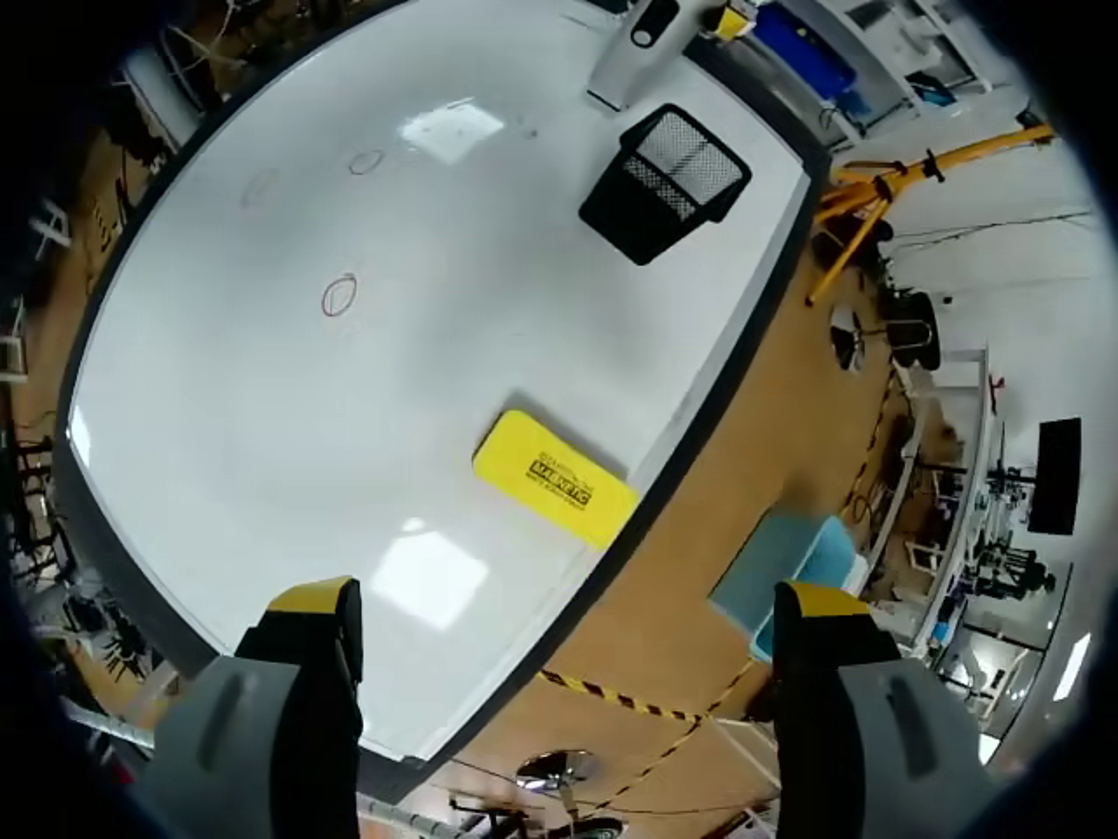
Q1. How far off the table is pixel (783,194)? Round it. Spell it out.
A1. zero centimetres

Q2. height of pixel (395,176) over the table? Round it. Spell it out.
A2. zero centimetres

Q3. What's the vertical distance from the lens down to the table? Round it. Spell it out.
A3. twenty-five centimetres

